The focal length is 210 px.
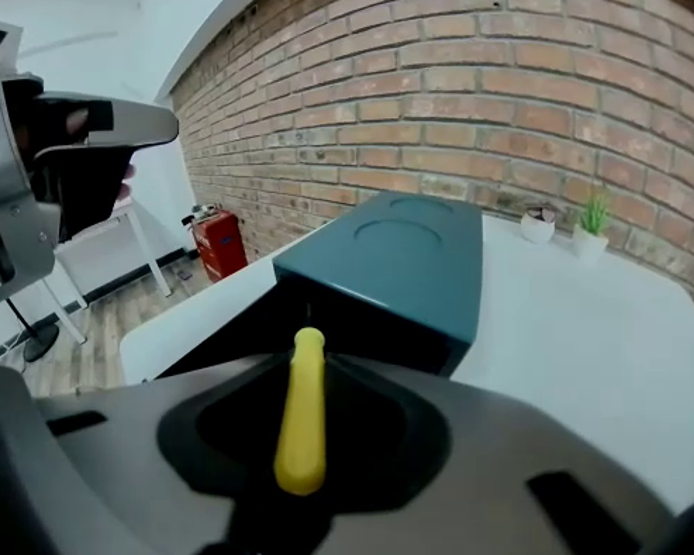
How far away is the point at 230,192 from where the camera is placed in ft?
3.28

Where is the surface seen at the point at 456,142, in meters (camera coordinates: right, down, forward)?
(0.240, -0.269, 0.377)

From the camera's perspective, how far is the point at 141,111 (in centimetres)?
6.5

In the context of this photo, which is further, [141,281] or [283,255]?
[141,281]

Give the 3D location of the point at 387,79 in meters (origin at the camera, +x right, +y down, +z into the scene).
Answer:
(0.113, -0.438, 0.364)

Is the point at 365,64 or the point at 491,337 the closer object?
the point at 491,337

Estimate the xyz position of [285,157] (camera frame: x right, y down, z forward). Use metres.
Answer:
(-0.210, -0.427, 0.655)

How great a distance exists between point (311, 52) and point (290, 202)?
51.1 cm

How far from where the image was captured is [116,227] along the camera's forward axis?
1.04m

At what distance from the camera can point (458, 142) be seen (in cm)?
37.6

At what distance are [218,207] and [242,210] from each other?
341 millimetres

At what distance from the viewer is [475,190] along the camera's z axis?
1.346 feet

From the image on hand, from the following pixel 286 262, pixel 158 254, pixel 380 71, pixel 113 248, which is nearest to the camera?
pixel 286 262

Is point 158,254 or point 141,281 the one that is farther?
point 158,254

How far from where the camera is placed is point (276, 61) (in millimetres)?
447

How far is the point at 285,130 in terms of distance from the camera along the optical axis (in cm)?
59.1

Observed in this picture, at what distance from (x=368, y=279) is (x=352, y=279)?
0.034ft

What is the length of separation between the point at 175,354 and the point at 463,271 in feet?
0.86

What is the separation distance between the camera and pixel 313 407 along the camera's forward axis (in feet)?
0.31

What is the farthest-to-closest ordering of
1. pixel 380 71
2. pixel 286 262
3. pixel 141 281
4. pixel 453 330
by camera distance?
pixel 141 281, pixel 380 71, pixel 286 262, pixel 453 330

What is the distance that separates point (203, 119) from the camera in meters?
0.81

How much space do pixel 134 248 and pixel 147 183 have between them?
0.56 metres

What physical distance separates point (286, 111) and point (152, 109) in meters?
0.65
